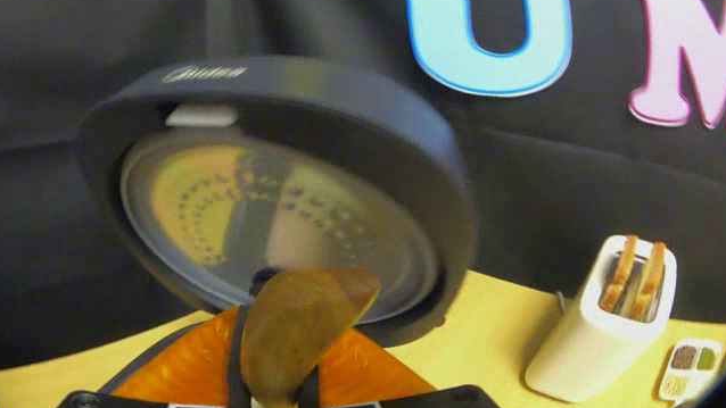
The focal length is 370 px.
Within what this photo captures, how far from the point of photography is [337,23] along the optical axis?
62.1 cm

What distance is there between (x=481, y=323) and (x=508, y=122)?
1.256ft

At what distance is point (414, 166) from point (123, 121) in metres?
0.116

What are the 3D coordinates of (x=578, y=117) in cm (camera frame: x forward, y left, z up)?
(51.9, -37.0, 13.7)

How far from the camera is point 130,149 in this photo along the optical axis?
141 millimetres

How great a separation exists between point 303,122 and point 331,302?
0.208 feet

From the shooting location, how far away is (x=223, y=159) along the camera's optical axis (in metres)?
0.156

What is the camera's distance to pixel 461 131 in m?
0.640

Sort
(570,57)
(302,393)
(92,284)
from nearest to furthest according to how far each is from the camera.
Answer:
(302,393) < (570,57) < (92,284)

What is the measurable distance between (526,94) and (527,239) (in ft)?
1.038

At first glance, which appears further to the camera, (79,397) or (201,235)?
(201,235)

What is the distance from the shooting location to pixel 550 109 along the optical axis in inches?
21.89

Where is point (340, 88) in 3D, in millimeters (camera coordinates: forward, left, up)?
(116, 6, 44)

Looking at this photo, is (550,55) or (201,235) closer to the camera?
(201,235)

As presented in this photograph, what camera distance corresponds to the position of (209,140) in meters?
0.130

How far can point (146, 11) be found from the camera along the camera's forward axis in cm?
66.1

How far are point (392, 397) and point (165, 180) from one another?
6.31 inches

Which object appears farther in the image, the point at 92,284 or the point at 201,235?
the point at 92,284

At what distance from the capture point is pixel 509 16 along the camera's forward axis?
49.7 cm

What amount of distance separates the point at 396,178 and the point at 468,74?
54.4 cm

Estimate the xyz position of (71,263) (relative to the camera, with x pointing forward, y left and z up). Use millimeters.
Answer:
(831, 843, -248)

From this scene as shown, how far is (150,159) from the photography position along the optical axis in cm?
15.5

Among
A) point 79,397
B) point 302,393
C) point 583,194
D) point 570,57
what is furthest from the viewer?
point 583,194
